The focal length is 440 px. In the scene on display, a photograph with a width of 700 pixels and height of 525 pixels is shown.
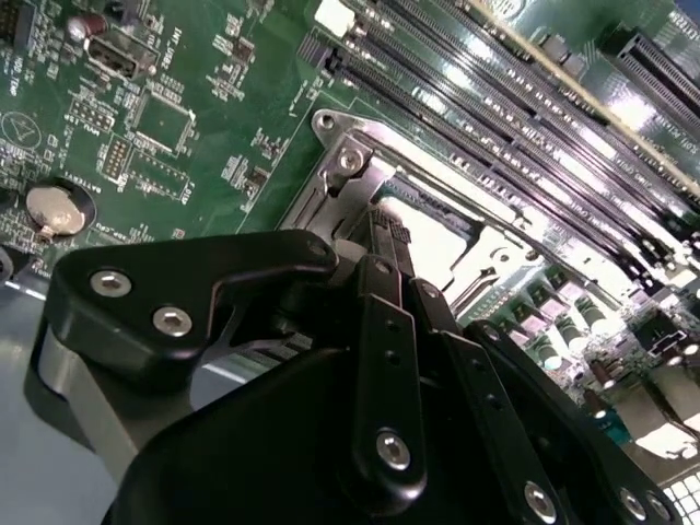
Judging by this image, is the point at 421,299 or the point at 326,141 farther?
the point at 326,141

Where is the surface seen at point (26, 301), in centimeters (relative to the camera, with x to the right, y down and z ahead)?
(-12.7, 1.7, 16.9)

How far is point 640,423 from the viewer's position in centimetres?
19.1

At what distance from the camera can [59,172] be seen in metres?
0.15

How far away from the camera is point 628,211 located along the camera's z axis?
0.16 meters

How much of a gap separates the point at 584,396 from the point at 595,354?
1.13 inches

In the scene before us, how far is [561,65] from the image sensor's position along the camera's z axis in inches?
5.14

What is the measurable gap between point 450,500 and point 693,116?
0.451 ft

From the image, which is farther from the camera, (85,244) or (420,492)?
(85,244)

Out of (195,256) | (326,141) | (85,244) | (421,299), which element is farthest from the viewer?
(85,244)

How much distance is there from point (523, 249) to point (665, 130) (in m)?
0.06

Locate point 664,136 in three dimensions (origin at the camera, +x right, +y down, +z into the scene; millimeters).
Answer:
(105, -41, 143)

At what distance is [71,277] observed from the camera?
7.0 cm

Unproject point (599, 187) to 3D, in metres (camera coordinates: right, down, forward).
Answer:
(0.089, -0.025, 0.151)

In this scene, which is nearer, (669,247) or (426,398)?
(426,398)

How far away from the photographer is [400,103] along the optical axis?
0.445ft

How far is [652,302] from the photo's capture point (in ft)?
0.60

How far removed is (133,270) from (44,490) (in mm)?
238

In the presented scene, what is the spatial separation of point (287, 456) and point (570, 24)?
137 mm

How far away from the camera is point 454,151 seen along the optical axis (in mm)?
145

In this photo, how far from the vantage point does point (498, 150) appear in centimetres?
14.4

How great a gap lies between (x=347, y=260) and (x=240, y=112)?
0.200ft

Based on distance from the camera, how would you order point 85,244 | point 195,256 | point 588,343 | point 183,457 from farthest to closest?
point 588,343, point 85,244, point 195,256, point 183,457
